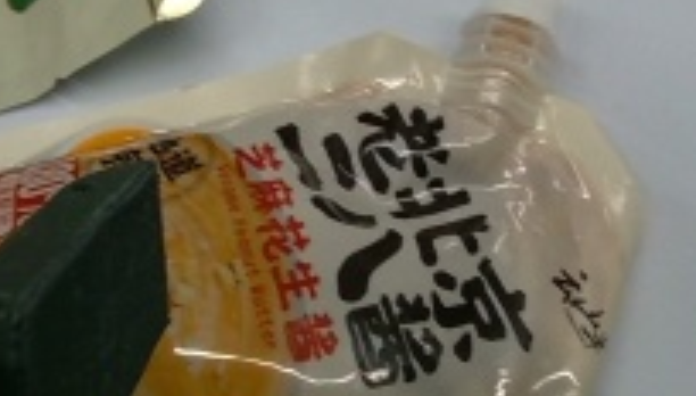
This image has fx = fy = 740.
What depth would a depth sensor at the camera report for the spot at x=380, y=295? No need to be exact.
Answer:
14 cm, roughly.
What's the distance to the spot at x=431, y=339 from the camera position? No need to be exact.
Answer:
About 13 cm.
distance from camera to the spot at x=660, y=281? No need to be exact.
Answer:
15 cm from the camera.
